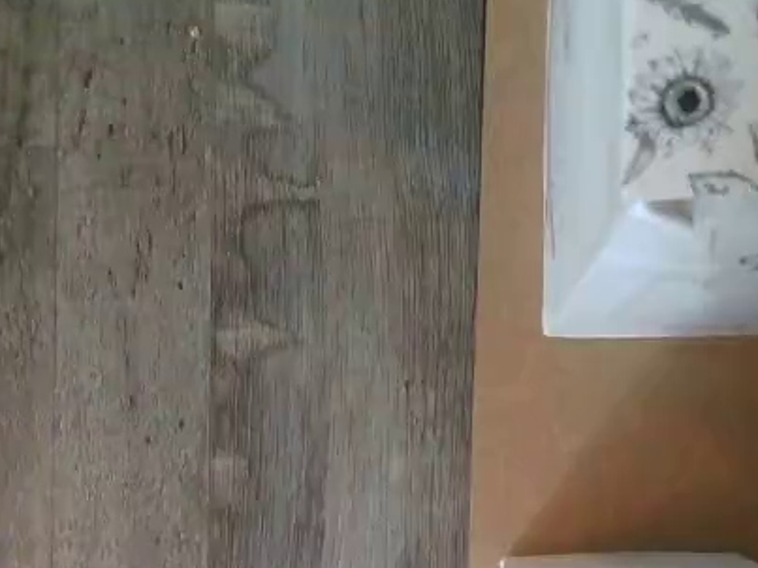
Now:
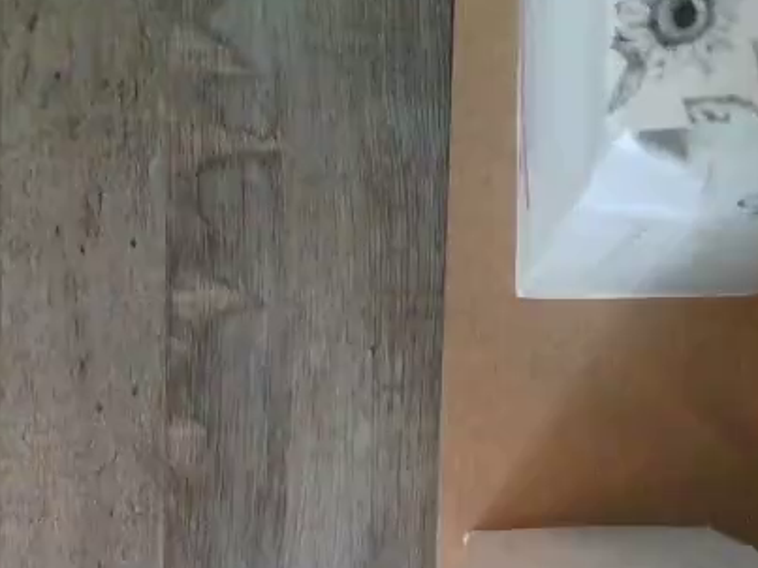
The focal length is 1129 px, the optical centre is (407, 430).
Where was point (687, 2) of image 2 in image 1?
[691, 91]
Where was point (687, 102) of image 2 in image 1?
[692, 176]
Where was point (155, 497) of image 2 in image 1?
[199, 525]
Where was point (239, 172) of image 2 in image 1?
[280, 217]
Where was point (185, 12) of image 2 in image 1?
[230, 69]
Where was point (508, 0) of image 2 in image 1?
[535, 60]
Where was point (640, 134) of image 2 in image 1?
[651, 203]
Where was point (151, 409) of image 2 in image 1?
[196, 441]
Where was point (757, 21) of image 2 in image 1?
[752, 107]
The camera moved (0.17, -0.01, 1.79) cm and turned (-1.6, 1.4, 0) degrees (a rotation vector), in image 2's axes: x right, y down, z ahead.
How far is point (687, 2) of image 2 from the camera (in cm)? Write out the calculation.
Match in image 1: (691, 91)
Lens distortion: small
With the camera's turn undone = (691, 91) rotated by (1.6, -1.4, 0) degrees = (664, 58)
Shift in y = 58 - 2 = 56 px
Pixels from centre = 58 - 430 = -372 px
Depth = (focal length * move down - pixels from centre * move ahead) / shift = (1129 * (-0.01) - (-372) * 1.79) / 56 = (-11.29 - (-665.88)) / 56 = 654.59 / 56 = 11.7 cm
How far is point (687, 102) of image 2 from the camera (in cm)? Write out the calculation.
Match in image 1: (692, 176)
Lens distortion: small
With the camera's turn undone = (692, 176) rotated by (1.6, -1.4, 0) degrees = (665, 144)
Shift in y = 144 - 102 = 42 px
Pixels from centre = 144 - 430 = -286 px
Depth = (focal length * move down - pixels from centre * move ahead) / shift = (1129 * (-0.01) - (-286) * 1.79) / 42 = (-11.29 - (-511.94)) / 42 = 500.65 / 42 = 11.9 cm
